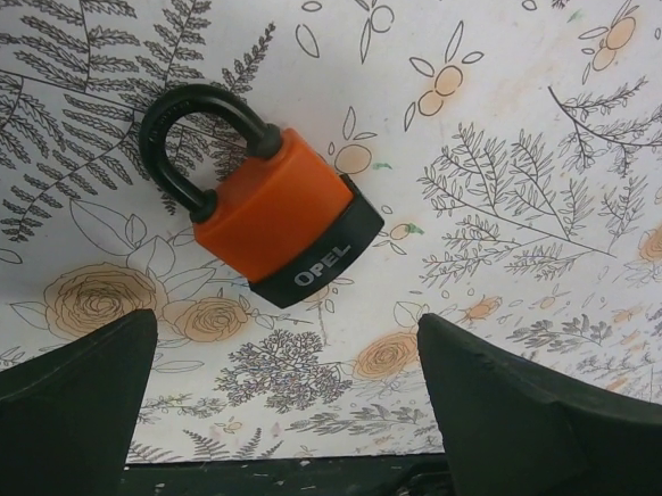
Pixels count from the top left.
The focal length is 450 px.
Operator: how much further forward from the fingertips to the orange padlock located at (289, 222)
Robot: Around 1.0 cm to go.
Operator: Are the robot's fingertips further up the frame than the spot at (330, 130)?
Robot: No.
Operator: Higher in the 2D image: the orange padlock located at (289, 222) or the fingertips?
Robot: The orange padlock located at (289, 222) is higher in the 2D image.
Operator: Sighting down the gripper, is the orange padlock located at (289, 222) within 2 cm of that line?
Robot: no
